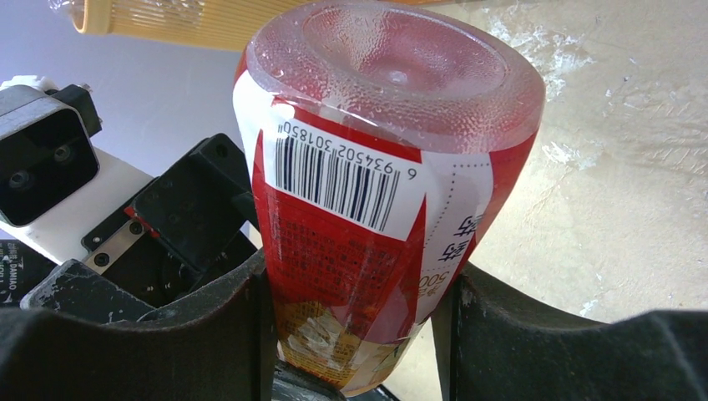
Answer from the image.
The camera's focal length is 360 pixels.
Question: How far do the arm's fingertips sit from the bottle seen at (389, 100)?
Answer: around 91 mm

